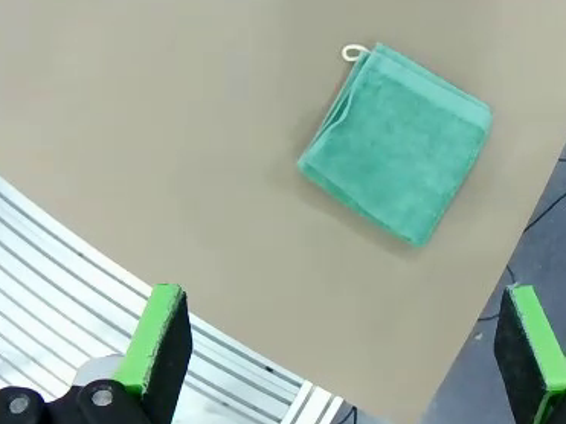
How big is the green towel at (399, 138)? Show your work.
Physical size ~ 18.0 cm
Opposite edges: (357, 211), (435, 77)
Size in pixels = sqrt((435 - 357)**2 + (211 - 77)**2) = 155 px
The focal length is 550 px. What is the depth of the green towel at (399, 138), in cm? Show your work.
Distance from the camera = focal length * physical size / size in pixels = 550 * 18.0 / 155 = 63.9 cm
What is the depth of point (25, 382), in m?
0.650
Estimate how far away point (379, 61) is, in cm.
63.1
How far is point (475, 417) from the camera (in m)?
1.473
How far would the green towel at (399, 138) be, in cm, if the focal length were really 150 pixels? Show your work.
Distance from the camera = focal length * physical size / size in pixels = 150 * 18.0 / 155 = 17.4 cm
